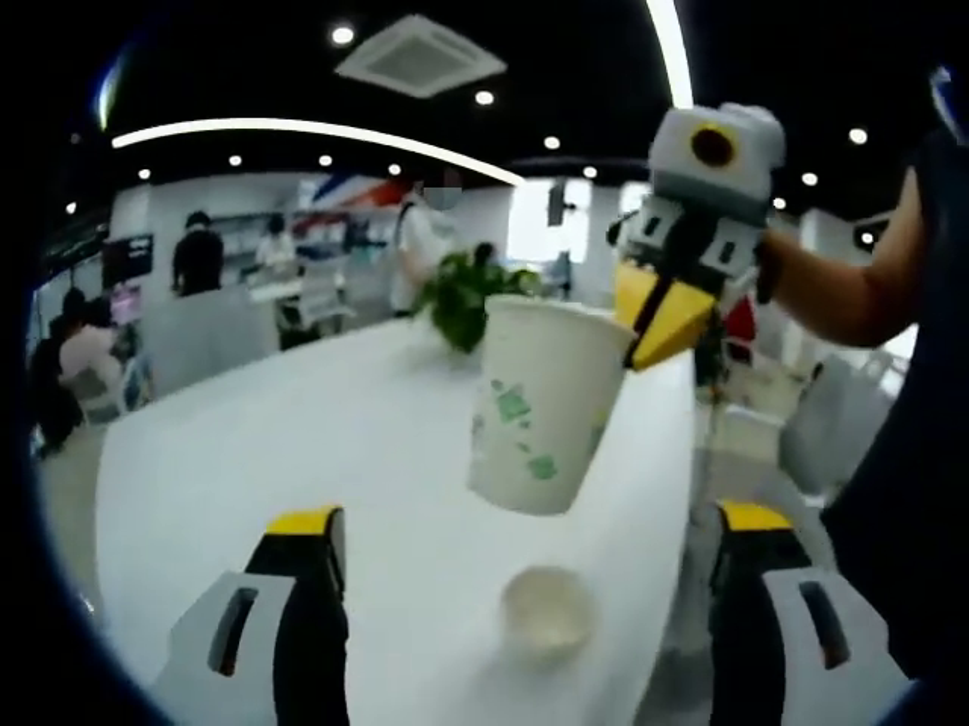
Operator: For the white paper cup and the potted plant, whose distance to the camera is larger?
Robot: potted plant
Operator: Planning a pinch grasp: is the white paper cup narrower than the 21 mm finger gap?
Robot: No
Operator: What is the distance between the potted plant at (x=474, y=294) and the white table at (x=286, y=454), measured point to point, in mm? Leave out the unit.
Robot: 533
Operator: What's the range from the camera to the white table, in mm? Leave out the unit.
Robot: 448
